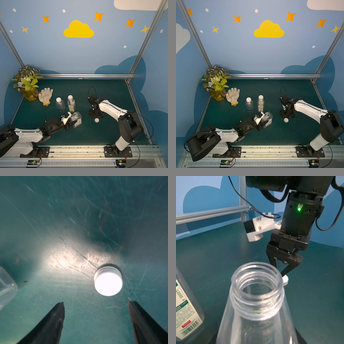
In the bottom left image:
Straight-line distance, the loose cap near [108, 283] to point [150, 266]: 6.3 centimetres.
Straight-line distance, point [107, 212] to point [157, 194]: 5.5 centimetres.
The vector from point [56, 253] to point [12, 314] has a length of 15.1 centimetres.
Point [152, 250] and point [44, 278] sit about 15.7 centimetres from each other.
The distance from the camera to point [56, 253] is 13.1 centimetres.
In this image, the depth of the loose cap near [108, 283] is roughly 13.0 centimetres.
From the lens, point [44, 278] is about 15.1 centimetres away.
